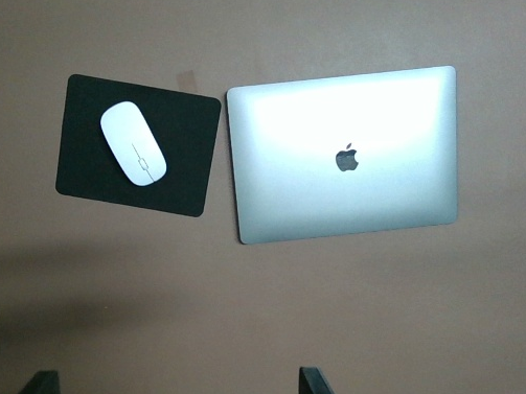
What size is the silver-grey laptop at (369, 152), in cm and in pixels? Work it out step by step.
Real span ~ 30.0 cm
Endpoints: (233, 166), (455, 144)
Span in the image = sqrt((455 - 233)**2 + (166 - 144)**2) = 223 px
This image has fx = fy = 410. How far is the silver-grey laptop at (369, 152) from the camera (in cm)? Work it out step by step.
Depth = focal length * real span / span in the image = 410 * 30.0 / 223 = 55.2 cm
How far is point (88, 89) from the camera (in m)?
0.535
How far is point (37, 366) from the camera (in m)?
0.599
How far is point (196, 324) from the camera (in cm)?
58.8
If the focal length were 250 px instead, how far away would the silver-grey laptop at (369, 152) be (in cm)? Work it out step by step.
Depth = focal length * real span / span in the image = 250 * 30.0 / 223 = 33.6 cm
